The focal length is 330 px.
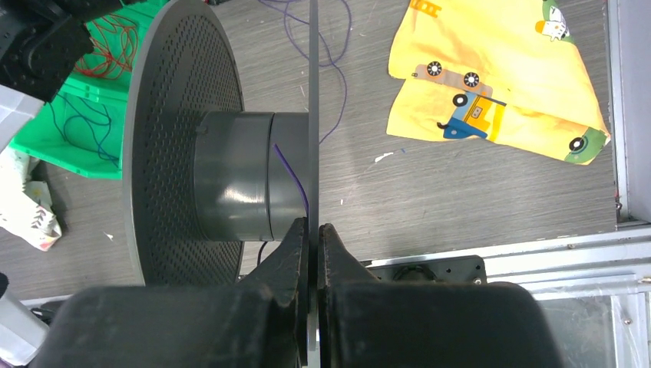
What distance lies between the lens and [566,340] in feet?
1.536

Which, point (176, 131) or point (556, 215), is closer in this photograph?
point (176, 131)

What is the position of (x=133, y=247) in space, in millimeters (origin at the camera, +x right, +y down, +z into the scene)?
(-65, 21, 115)

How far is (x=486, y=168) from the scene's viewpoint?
44.9cm

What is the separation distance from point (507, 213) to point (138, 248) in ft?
1.530

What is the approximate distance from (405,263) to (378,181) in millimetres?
130

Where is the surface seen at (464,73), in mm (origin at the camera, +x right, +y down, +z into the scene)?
(181, -144, 417)

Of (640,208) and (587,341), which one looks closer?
(640,208)

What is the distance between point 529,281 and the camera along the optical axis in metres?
0.466

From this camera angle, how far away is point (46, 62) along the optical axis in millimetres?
273

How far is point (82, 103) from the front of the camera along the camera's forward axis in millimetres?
537

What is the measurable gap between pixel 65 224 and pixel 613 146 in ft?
2.859

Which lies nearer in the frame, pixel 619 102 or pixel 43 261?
pixel 619 102

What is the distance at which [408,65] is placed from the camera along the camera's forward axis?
43.6 centimetres

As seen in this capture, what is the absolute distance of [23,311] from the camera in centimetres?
43.0

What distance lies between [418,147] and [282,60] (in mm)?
229

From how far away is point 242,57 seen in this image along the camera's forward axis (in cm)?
48.2

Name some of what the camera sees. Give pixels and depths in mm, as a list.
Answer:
- wide black plastic spool (180, 138): 149 mm
